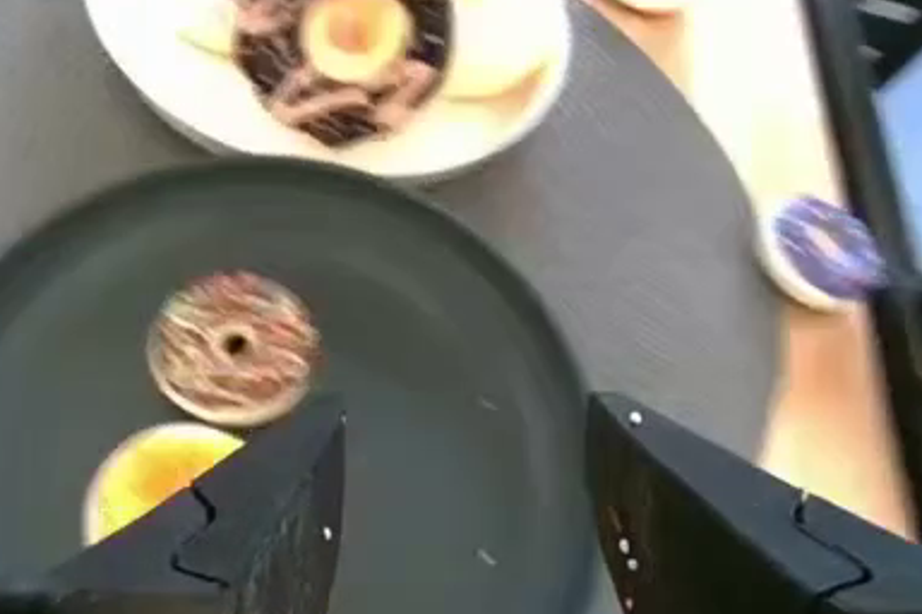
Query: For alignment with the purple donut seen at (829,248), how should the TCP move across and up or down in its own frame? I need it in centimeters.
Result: Go 16.9 cm right and 3.2 cm down.
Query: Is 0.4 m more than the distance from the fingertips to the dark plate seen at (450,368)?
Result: Yes.
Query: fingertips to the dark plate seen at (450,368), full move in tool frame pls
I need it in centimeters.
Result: You'd move 1.4 cm right, 5.6 cm down and 13.8 cm forward.
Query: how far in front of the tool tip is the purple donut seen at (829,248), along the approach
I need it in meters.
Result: Estimated 0.198 m.
